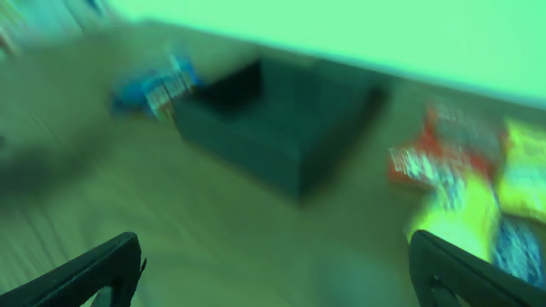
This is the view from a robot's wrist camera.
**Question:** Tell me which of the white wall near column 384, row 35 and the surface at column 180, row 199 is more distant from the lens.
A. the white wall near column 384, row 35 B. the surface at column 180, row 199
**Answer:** A. the white wall near column 384, row 35

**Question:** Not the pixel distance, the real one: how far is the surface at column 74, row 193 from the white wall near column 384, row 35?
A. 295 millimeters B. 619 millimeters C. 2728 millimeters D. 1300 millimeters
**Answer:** B. 619 millimeters

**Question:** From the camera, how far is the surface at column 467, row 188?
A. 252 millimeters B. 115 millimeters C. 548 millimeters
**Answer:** A. 252 millimeters

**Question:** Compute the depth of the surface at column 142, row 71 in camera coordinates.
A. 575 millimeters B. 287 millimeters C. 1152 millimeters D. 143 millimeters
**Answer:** A. 575 millimeters

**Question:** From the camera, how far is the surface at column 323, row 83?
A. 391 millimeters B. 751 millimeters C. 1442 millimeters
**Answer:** A. 391 millimeters

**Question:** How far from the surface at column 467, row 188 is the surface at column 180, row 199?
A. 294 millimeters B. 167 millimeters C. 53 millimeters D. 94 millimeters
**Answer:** A. 294 millimeters

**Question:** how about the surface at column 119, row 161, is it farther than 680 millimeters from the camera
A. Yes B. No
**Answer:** B. No

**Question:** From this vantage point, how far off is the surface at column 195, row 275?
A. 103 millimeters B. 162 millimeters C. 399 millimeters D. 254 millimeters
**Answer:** D. 254 millimeters

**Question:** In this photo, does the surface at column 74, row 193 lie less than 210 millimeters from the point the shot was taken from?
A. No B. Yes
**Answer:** A. No

